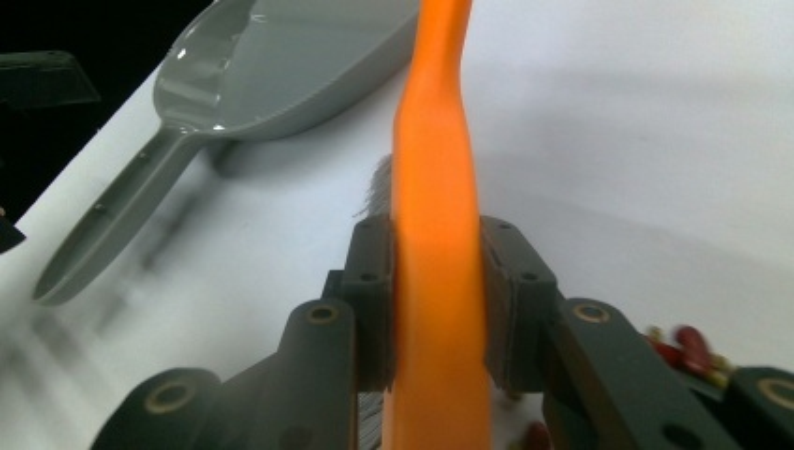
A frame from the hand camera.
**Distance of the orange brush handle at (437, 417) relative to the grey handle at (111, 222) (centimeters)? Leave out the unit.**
20.1

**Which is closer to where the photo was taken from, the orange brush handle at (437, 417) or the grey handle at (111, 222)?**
orange brush handle

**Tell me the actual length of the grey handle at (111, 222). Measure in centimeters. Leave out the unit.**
10.2

